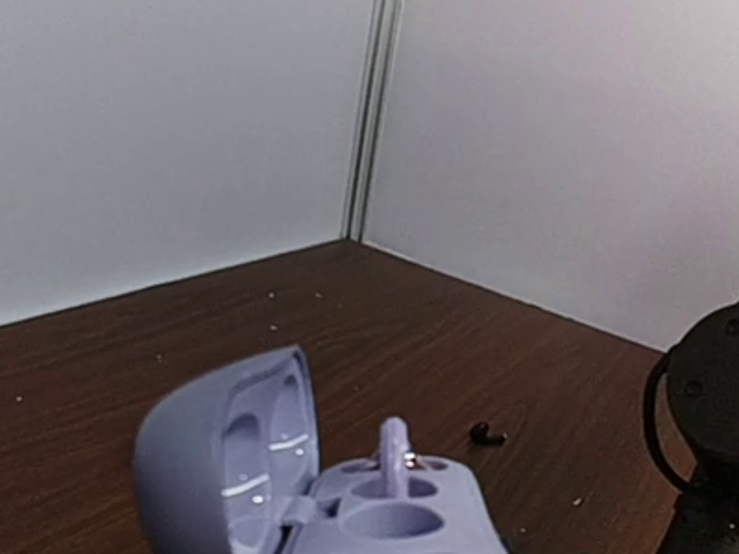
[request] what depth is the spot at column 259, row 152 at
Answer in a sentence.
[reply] It's about 83.1 centimetres away.
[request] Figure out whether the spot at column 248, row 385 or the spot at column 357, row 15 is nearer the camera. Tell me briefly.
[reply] Going with the spot at column 248, row 385.
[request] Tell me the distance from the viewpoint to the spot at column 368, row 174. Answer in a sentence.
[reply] The depth is 102.9 centimetres.
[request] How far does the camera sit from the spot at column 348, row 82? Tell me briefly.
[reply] 94.2 centimetres.
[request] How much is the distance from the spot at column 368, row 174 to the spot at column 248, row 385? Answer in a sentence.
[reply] They're about 97.1 centimetres apart.
